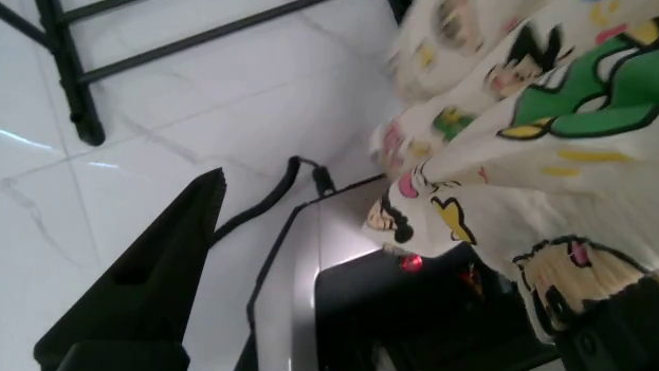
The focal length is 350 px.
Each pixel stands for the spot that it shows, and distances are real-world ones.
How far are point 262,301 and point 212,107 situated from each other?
0.46 m

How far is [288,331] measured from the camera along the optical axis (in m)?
0.42

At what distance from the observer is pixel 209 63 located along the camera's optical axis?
2.416ft

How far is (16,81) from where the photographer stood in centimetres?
72.1

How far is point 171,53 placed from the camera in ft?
2.41

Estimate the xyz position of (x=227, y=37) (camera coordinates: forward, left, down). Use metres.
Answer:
(0.746, 0.222, -0.325)

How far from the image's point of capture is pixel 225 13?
752 mm

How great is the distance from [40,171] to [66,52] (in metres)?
0.25

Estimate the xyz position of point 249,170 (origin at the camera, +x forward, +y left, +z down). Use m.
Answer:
(0.708, 0.166, -0.030)

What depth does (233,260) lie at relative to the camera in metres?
0.68

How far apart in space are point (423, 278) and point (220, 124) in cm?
51.2

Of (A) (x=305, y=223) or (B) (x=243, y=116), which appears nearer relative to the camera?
(A) (x=305, y=223)

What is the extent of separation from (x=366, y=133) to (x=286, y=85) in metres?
0.20

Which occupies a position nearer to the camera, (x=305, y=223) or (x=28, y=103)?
(x=305, y=223)

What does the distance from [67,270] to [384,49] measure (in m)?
0.80

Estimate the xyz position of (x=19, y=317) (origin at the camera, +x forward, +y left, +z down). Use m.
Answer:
(0.646, 0.597, 0.255)

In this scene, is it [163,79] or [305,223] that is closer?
[305,223]

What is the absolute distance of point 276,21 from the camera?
0.75 m

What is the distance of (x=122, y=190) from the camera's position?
692 mm

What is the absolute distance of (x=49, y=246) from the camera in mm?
670

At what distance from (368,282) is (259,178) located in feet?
1.18
